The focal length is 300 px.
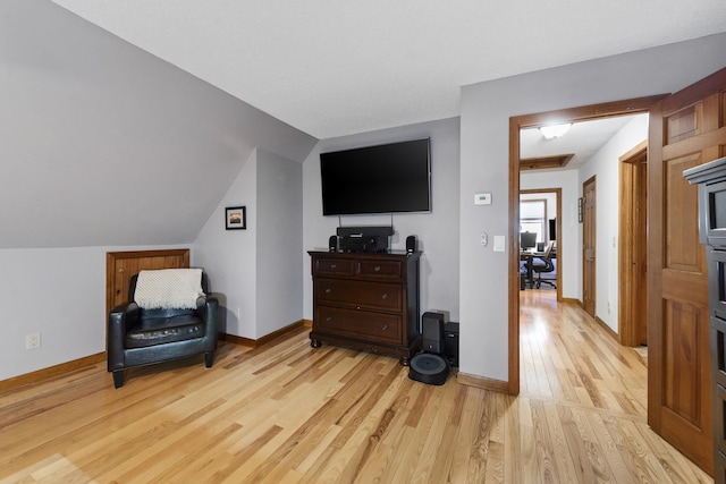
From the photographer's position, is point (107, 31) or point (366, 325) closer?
point (107, 31)

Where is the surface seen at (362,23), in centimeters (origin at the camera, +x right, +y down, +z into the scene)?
(0, -121, 164)

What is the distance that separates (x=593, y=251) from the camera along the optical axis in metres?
4.26

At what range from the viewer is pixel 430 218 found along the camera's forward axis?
3.18 m

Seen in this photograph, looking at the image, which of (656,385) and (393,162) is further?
(393,162)

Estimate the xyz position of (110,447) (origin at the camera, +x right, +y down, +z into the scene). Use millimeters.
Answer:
(-1428, 1162, 1686)

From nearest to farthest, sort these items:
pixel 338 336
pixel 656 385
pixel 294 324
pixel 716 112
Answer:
pixel 716 112 < pixel 656 385 < pixel 338 336 < pixel 294 324

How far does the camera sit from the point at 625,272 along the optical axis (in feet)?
10.5

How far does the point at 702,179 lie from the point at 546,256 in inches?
249

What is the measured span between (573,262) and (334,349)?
4.43 m

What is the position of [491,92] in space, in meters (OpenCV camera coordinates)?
(0.98, -1.14, 2.26)

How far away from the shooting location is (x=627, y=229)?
3.21m

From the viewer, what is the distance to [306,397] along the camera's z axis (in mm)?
2211

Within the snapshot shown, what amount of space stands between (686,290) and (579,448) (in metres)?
1.05

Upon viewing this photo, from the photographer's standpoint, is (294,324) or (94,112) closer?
(94,112)

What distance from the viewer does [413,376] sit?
247cm

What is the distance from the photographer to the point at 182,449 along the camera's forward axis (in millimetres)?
1672

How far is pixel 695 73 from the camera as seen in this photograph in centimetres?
177

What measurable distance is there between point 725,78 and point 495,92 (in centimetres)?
116

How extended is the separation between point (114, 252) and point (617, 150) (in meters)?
5.46

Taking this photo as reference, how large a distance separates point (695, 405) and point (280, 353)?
9.80 feet

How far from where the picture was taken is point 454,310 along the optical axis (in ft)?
10.1

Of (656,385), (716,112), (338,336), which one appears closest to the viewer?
(716,112)
